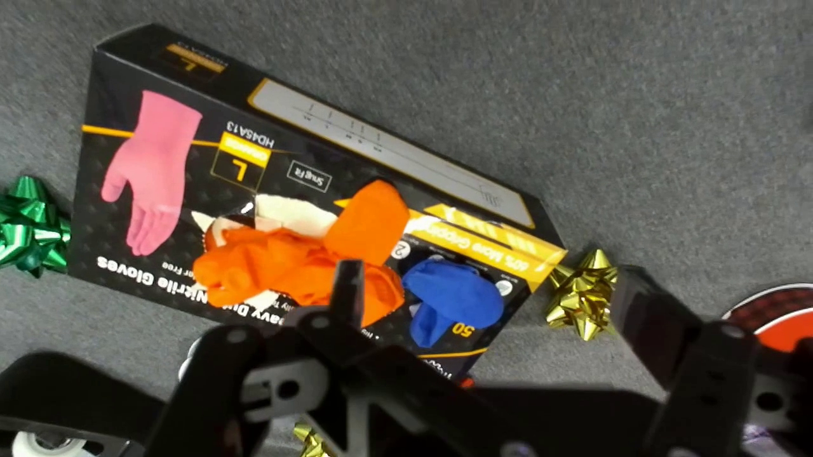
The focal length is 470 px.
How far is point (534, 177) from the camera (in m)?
0.289
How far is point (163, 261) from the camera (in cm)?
24.8
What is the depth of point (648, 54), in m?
0.251
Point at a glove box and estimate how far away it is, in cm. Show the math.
Pixel: (305, 174)
Endpoints: (82, 139), (535, 289)
Size in pixels = √((535 − 82)² + (289 − 139)²) = 477 px
Physical size ≈ 23.6 cm
Distance = focal length × physical size ÷ size in pixels = 470 × 23.6 ÷ 477 = 23.3 cm
